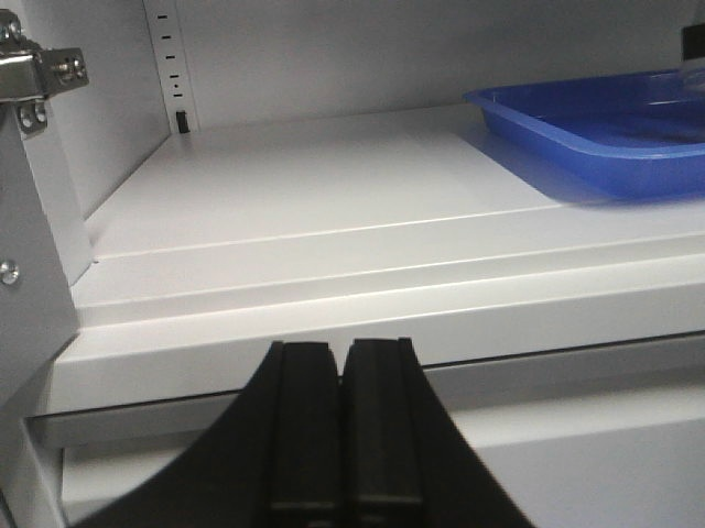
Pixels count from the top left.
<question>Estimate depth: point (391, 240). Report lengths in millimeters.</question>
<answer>279</answer>
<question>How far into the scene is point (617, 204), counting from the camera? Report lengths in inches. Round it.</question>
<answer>12</answer>
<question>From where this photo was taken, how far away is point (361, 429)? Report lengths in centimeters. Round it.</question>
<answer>8</answer>
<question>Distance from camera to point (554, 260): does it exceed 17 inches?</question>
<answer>no</answer>
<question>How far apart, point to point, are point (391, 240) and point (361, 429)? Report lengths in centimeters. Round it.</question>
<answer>20</answer>
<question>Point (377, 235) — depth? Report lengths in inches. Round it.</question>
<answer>11</answer>
